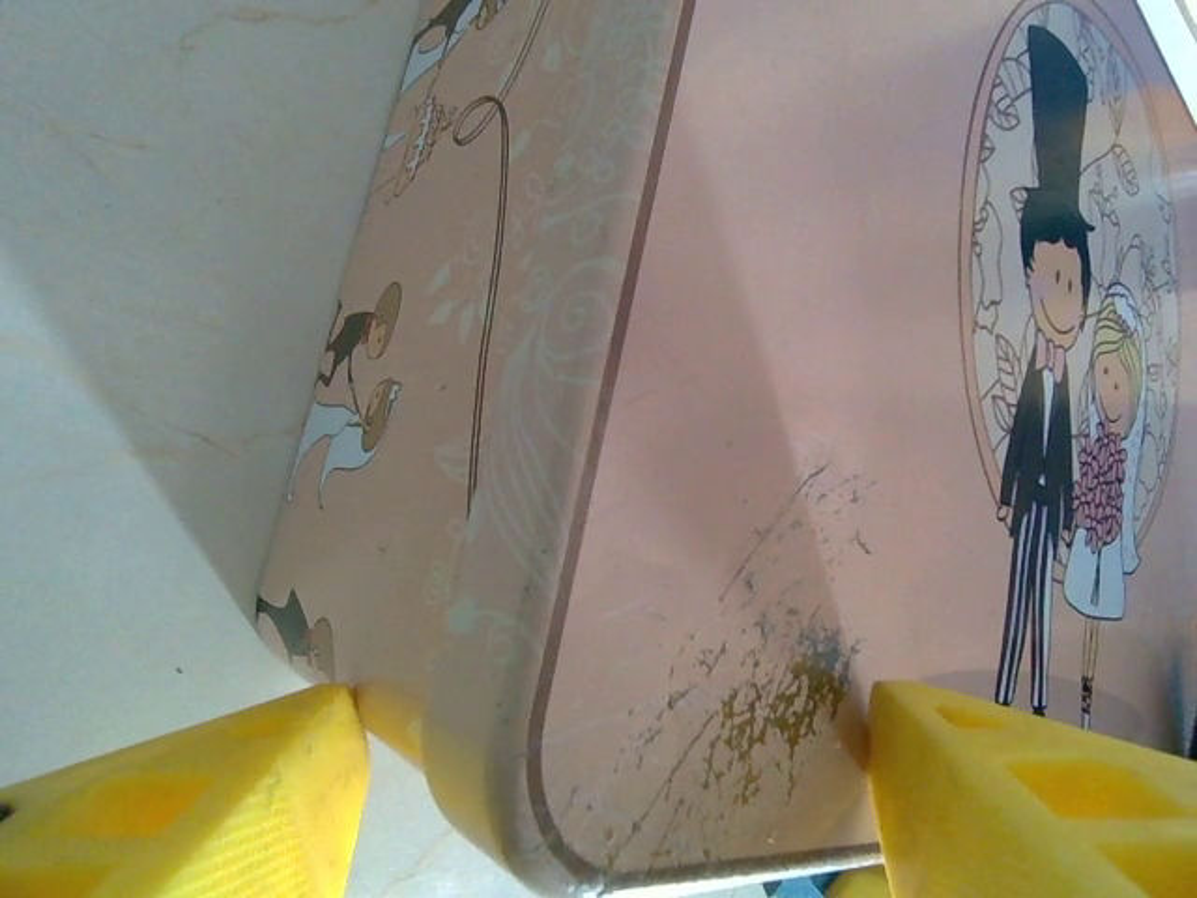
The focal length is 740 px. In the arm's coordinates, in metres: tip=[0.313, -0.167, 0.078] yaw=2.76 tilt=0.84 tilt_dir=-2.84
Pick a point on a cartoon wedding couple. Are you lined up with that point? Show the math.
Cartoon wedding couple: at (1050, 506)
Spot straight below the gripper: (611, 721)
Offset right in the image ≈ 0.091 m
Offset up in the image ≈ 0.025 m
Image right, in the arm's axes = (cos(yaw), sin(yaw)) = (cos(2.76), sin(2.76)) = (-0.928, 0.372)
Image up, in the arm's axes = (-sin(yaw), cos(yaw)) = (-0.372, -0.928)
Move = offset right × image right + offset up × image up = 0.091 × (-0.928, 0.372) + 0.025 × (-0.372, -0.928) = (-0.094, 0.011) m
Goal = tip + move = (0.313, -0.167) + (-0.094, 0.011) = (0.219, -0.156) m
Distance to move = √((-0.094)² + 0.011²) = 0.095 m
Lined up (within 0.02 m)? 0.095 ≥ 0.02, so no
